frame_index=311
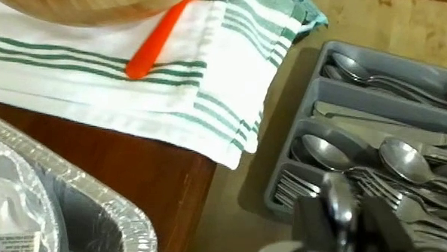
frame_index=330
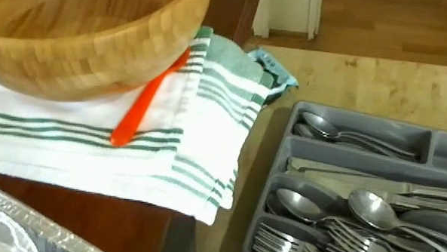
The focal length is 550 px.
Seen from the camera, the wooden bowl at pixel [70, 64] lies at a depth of four hundred sixty-six millimetres.
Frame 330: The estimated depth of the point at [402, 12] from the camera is two thousand three hundred seventy-nine millimetres.
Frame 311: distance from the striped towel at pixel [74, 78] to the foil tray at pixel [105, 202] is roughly one hundred seventy-three millimetres
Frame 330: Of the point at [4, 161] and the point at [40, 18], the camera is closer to the point at [4, 161].
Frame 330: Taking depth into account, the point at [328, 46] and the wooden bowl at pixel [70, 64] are one thousand eight hundred eighty-two millimetres apart.
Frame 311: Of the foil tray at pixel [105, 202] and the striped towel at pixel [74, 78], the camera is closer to the foil tray.
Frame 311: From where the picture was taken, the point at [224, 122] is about four hundred eighty-nine millimetres away.
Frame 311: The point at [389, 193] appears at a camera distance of five hundred fifty-eight millimetres.
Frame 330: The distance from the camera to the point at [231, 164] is five hundred seventy-two millimetres.
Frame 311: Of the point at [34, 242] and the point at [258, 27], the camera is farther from the point at [258, 27].
